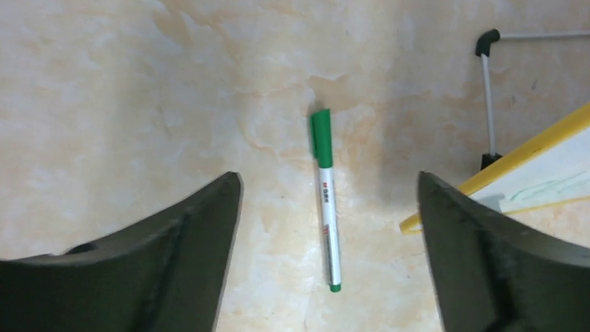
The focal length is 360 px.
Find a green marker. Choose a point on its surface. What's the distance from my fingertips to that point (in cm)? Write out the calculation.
Where the fingertips would meet: pixel (328, 181), depth: about 14.9 cm
Green marker: pixel (321, 128), depth: about 25.1 cm
Forward = object depth - fingertip depth = 25.1 - 14.9 = 10.2 cm
Right of the fingertips: about -0.5 cm
Down from the fingertips: about -2.4 cm
Straight-line distance = sqrt(forward^2 + right^2 + down^2) = sqrt(10.2^2 + (-0.5)^2 + (-2.4)^2) = 10.5 cm
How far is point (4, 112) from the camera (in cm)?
20.2
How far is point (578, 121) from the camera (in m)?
0.119
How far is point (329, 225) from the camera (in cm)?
26.8
